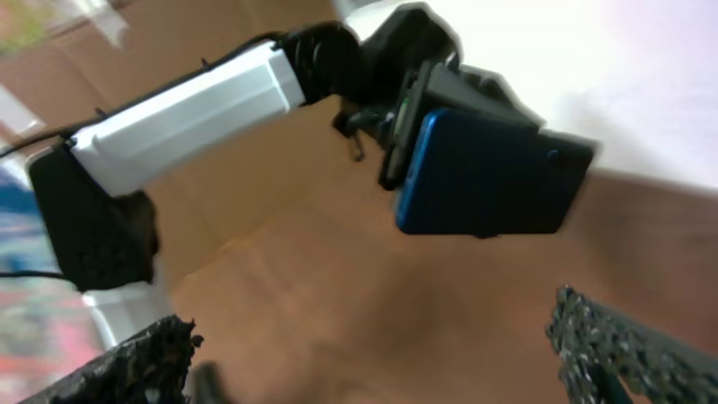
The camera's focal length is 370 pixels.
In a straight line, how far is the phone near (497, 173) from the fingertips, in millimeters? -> roughly 138 millimeters
